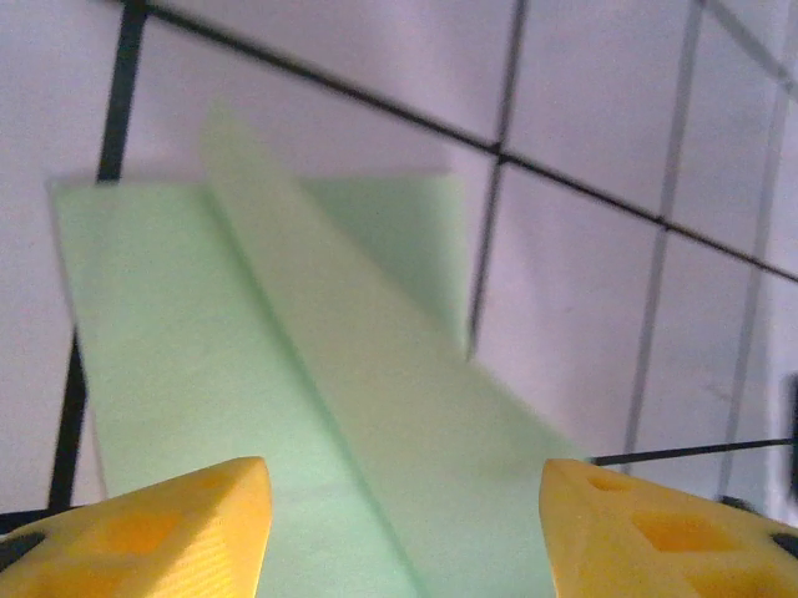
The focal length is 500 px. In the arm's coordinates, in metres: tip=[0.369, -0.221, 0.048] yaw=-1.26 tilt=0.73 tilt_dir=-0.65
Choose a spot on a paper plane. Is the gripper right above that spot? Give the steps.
Paper plane: at (313, 375)
Going straight down, the gripper lands at: (316, 429)
Offset right in the image ≈ -0.001 m
Offset up in the image ≈ 0.014 m
Image right, in the arm's axes = (cos(yaw), sin(yaw)) = (cos(-1.26), sin(-1.26)) = (0.306, -0.952)
Image up, in the arm's axes = (-sin(yaw), cos(yaw)) = (0.952, 0.306)
Move = offset right × image right + offset up × image up = -0.001 × (0.306, -0.952) + 0.014 × (0.952, 0.306) = (0.013, 0.005) m
New position = tip + move = (0.369, -0.221) + (0.013, 0.005) = (0.382, -0.216) m
Distance to move = √(0.013² + 0.005²) = 0.014 m
Lined up (within 0.02 m)? 0.014 < 0.02, so yes
